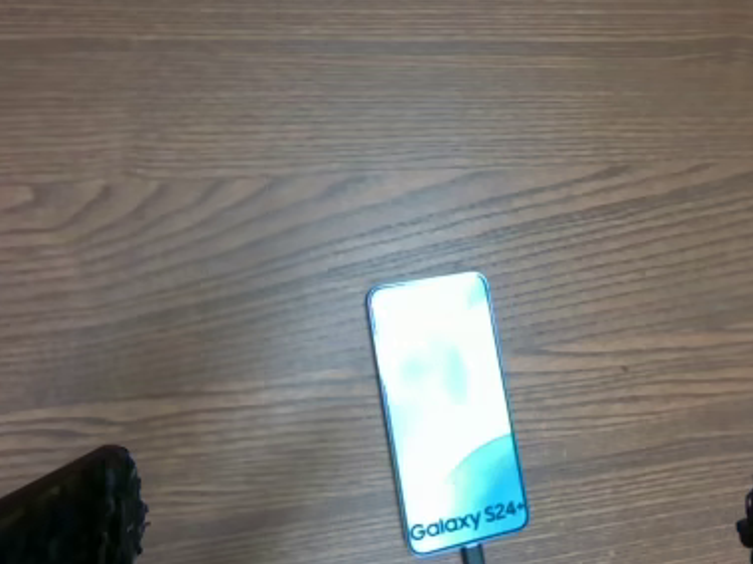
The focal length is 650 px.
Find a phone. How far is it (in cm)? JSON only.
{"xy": [440, 362], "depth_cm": 38.9}
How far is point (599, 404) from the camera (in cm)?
42.1
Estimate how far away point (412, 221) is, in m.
0.41
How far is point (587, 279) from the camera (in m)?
0.43
